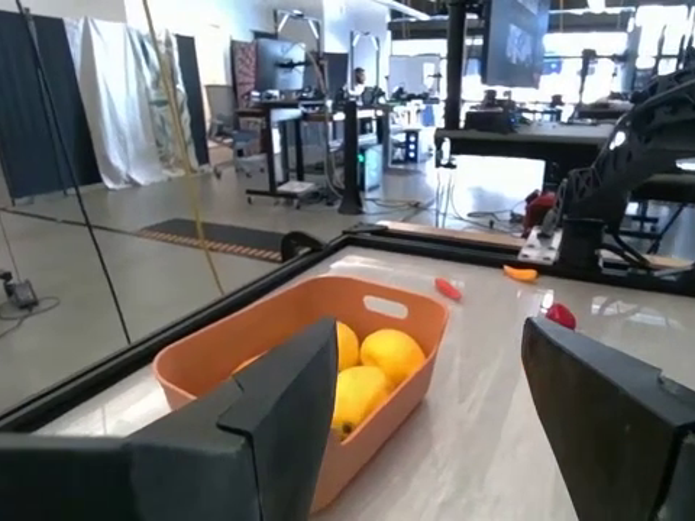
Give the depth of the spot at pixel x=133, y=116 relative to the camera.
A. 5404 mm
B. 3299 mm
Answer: A
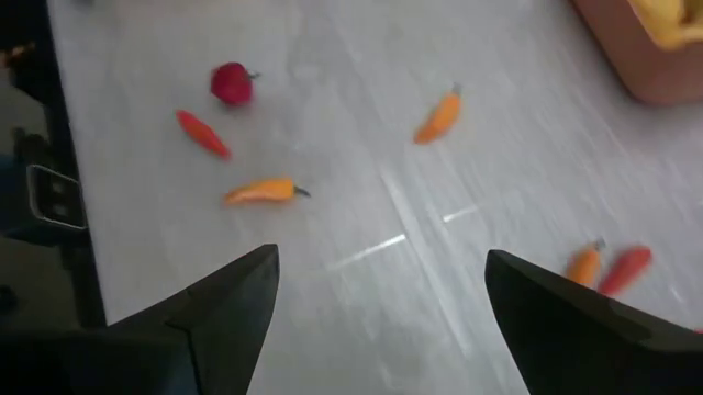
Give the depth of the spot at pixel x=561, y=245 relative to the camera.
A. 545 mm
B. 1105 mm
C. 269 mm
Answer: C
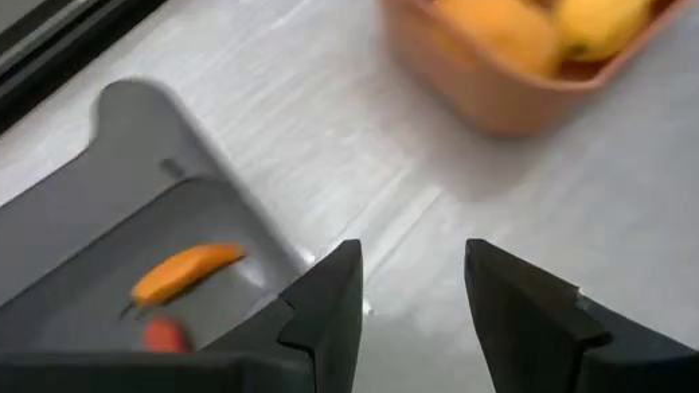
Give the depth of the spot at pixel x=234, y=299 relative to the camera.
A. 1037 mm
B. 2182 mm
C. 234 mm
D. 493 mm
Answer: C
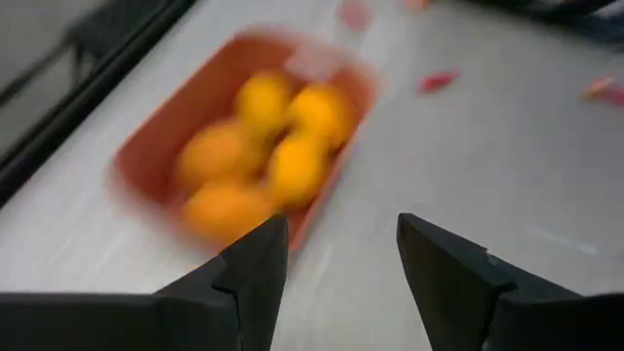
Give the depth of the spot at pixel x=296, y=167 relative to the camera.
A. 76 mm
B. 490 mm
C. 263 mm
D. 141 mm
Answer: C
